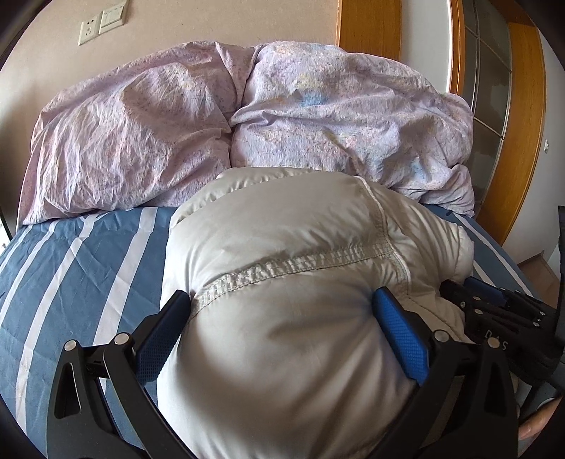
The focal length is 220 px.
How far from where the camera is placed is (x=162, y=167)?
0.275 meters

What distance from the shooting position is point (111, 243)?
0.807 feet

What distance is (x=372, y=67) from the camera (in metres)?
0.278

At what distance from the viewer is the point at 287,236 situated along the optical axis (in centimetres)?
10.9

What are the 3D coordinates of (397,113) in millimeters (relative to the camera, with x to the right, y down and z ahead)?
(209, -210, 312)

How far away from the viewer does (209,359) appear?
8.2 centimetres

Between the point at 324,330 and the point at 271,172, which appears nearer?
the point at 324,330

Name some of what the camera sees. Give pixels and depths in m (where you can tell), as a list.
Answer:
- crumpled lilac duvet (247, 124): 0.335 m
- wall socket (88, 32)
- puffy pale grey quilted jacket (282, 264): 0.105 m

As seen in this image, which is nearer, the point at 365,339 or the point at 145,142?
the point at 365,339

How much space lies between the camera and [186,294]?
10.3 cm

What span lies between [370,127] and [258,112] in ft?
0.605

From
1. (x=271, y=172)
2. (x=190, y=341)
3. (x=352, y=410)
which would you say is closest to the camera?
(x=352, y=410)

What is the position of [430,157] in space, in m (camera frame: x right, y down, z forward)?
(0.305, -0.148, 0.353)

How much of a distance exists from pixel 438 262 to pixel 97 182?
17.97 inches

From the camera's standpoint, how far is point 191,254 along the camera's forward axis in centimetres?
11.7

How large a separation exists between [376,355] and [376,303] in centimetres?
2.9

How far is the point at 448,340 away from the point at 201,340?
0.355ft

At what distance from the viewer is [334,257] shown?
113mm
